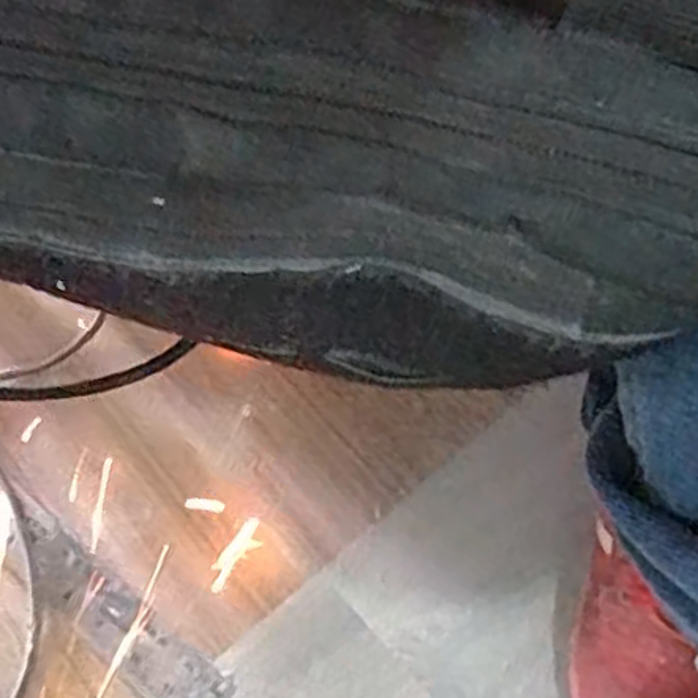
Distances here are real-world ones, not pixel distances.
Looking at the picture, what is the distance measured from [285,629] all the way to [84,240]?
38.5cm

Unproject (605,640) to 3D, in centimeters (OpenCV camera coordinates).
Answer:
(12.4, 14.1, 48.6)

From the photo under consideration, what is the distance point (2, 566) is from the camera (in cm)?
54.1

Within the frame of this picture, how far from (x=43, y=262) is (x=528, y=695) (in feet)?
1.337

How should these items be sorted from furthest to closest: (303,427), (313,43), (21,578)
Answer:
1. (303,427)
2. (21,578)
3. (313,43)

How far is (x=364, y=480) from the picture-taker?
57.6 cm

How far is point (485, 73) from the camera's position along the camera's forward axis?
153 mm

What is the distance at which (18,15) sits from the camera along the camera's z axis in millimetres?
171

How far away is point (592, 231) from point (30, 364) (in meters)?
0.522

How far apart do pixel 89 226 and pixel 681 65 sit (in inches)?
4.36

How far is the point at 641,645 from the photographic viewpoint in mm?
477

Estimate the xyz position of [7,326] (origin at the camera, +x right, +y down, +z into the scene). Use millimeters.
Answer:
(-227, -16, 616)

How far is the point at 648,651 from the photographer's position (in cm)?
47.5

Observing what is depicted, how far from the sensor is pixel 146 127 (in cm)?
17.3

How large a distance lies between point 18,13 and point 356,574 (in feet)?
1.393

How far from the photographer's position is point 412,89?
155 millimetres

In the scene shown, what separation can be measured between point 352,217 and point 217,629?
400 millimetres

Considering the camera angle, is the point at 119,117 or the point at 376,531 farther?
the point at 376,531

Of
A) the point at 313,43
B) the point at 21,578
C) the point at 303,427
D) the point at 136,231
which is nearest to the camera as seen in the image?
the point at 313,43

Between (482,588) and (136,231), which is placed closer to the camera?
(136,231)

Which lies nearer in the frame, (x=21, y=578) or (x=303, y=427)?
(x=21, y=578)

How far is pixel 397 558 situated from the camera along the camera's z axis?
1.808 feet

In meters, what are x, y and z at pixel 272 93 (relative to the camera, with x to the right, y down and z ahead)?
(-0.013, -0.044, 0.161)
